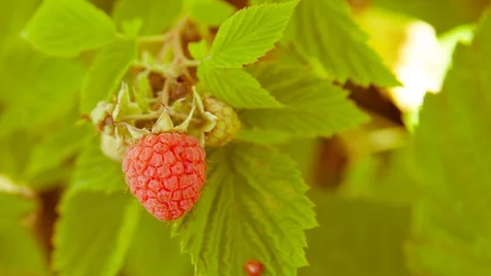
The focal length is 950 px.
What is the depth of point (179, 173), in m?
0.217
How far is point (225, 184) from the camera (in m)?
0.241
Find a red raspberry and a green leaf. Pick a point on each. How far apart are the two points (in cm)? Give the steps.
Red raspberry: at (166, 173), depth ≈ 21.5 cm
Green leaf: at (251, 232), depth ≈ 23.4 cm
Offset in the image plane ≈ 2.5 cm
Depth offset = 23.4 − 21.5 = 1.9 cm
Straight-line distance = √(offset in the image plane² + depth offset²) = √(2.5² + 1.9²) = 3.1 cm
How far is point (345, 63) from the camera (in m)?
0.255
